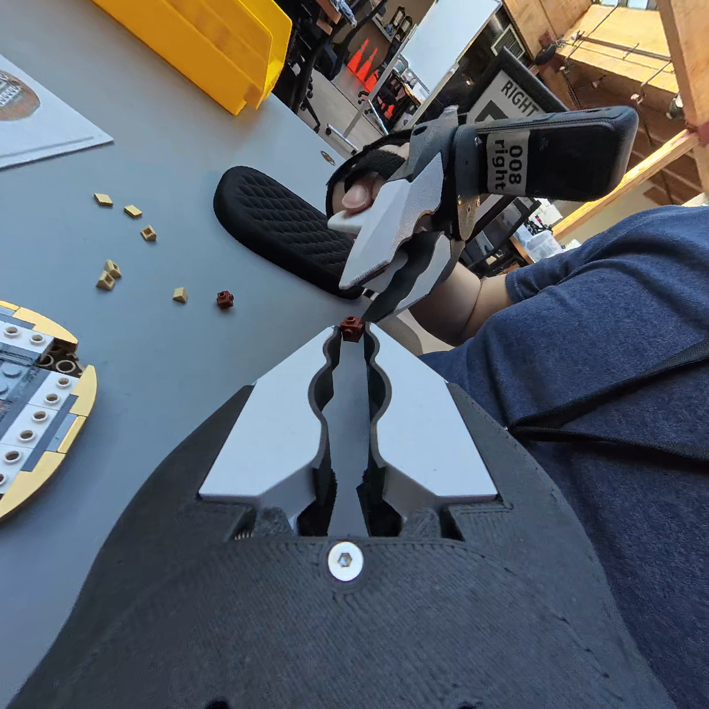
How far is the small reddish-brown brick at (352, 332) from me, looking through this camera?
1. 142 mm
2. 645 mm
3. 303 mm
1
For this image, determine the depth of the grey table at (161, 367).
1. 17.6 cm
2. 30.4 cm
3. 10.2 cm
1
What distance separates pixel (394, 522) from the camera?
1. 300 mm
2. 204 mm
2
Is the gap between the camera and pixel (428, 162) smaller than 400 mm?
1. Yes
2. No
1
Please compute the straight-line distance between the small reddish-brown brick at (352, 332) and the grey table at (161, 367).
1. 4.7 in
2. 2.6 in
1
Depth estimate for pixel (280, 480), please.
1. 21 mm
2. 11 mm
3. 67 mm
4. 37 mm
3
